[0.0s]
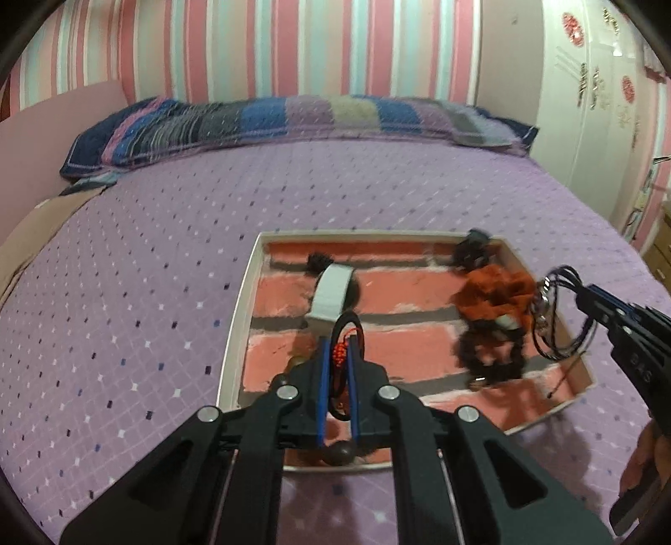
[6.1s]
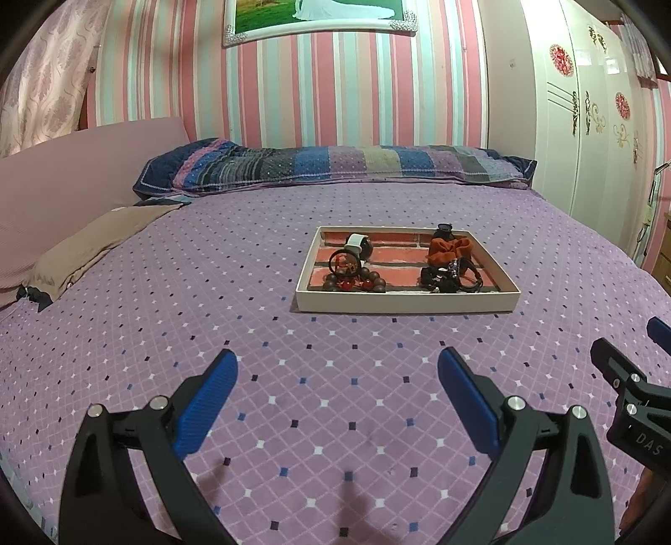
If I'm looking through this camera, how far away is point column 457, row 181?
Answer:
109.6 centimetres
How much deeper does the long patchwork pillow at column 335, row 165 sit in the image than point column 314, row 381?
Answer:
84.5 centimetres
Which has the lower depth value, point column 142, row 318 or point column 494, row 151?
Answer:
point column 142, row 318
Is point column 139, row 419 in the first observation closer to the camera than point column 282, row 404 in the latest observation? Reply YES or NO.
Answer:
YES
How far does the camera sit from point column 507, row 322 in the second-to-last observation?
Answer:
19.8 centimetres
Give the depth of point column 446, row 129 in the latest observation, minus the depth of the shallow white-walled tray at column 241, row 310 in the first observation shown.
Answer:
128.8 centimetres
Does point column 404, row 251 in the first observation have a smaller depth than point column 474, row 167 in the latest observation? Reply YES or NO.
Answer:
YES
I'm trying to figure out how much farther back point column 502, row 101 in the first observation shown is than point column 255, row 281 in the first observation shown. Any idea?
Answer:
71.2 centimetres
